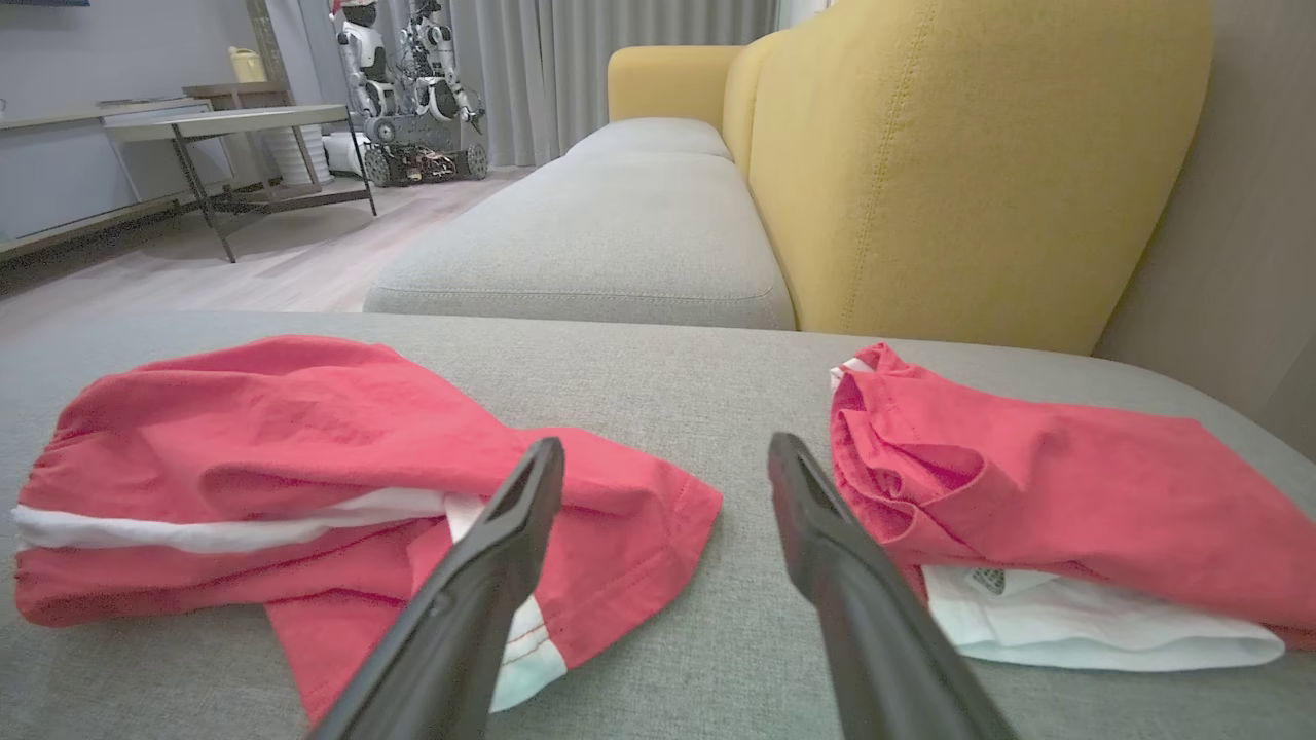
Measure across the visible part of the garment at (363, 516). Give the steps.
True span ≈ 14.0 cm
Edges: (300, 693), (418, 366)
Apparent span = √((418 − 300)² + (693 − 366)²) = 348 px
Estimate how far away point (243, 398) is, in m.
0.206
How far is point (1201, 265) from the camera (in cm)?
44.1
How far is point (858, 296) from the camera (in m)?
0.543
